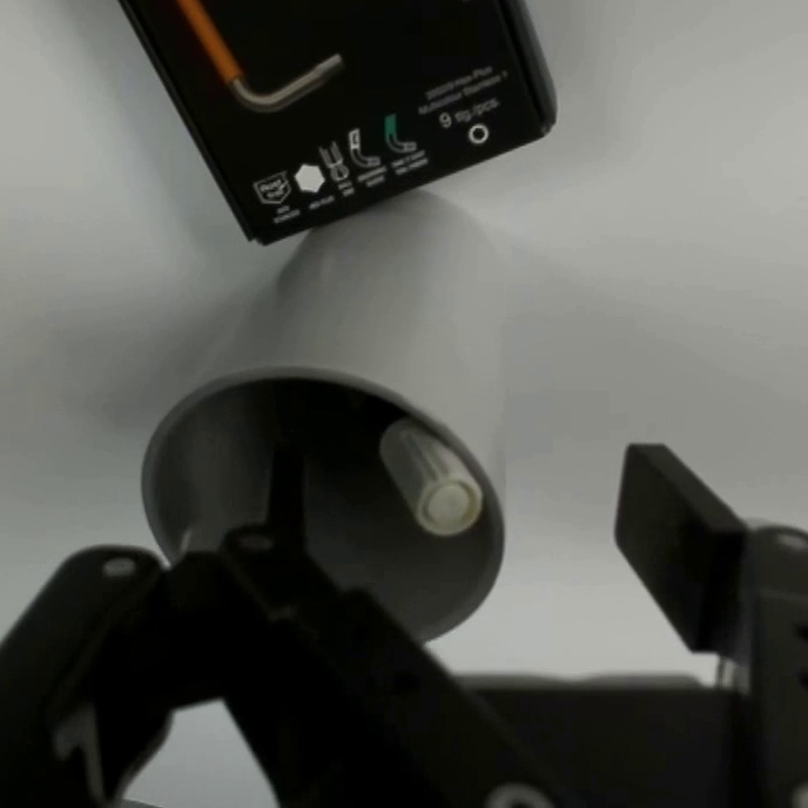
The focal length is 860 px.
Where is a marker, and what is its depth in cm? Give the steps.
Pixel: (433, 480)
Opposite edges: (401, 421), (464, 531)
Size in pixels = √((464 - 401)² + (531 - 421)²) = 127 px
Actual size ≈ 2.7 cm
Distance = focal length · actual size / size in pixels = 860 · 2.7 / 127 = 18.3 cm
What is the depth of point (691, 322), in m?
0.284
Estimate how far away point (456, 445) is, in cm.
17.2
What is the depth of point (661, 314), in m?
0.284
